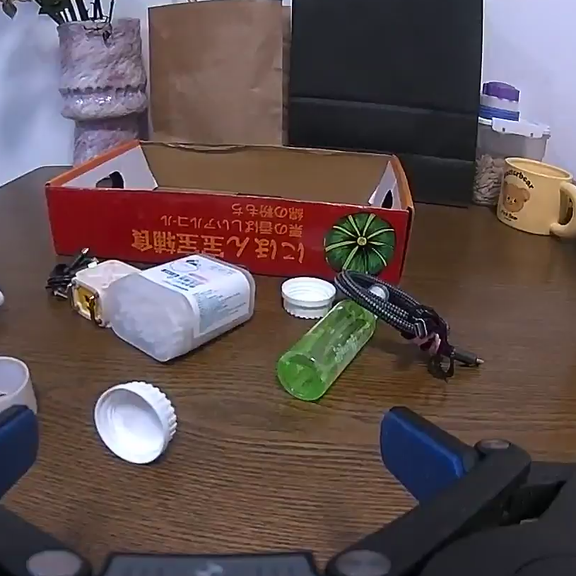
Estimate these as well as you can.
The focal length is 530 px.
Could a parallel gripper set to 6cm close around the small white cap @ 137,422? Yes.
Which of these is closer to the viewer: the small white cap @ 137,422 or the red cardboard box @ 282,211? The small white cap.
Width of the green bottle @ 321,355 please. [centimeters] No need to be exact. 3cm.
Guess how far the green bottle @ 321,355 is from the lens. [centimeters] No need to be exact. 30cm.
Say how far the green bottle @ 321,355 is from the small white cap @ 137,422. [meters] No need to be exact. 0.11m.
